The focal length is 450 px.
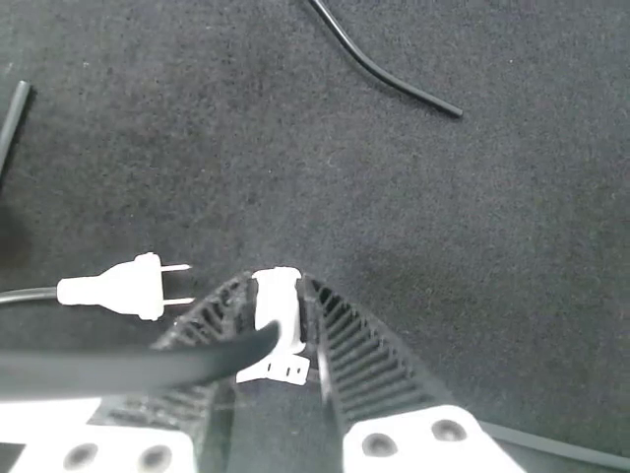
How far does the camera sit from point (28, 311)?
0.573 feet

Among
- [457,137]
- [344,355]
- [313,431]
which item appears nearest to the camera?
[344,355]

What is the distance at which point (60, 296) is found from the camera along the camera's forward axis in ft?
0.571

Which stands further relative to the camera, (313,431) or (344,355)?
(313,431)

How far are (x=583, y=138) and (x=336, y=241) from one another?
115mm

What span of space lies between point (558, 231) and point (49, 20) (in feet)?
0.769

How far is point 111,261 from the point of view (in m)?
0.178

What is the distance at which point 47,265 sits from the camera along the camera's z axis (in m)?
0.178

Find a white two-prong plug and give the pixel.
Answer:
[277, 306]

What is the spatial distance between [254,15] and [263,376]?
0.153 metres

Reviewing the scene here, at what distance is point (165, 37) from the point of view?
7.66 inches

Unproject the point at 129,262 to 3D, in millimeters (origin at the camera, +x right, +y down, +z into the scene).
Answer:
(-72, 13, 178)

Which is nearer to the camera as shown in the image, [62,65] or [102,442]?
[102,442]

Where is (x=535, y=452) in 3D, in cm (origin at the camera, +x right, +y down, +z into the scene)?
(8.6, 8.5, 17.1)

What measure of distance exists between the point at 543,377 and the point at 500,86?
0.122 meters

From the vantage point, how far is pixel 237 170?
0.610ft

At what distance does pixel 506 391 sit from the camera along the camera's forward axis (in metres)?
0.174

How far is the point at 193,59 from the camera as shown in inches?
7.61
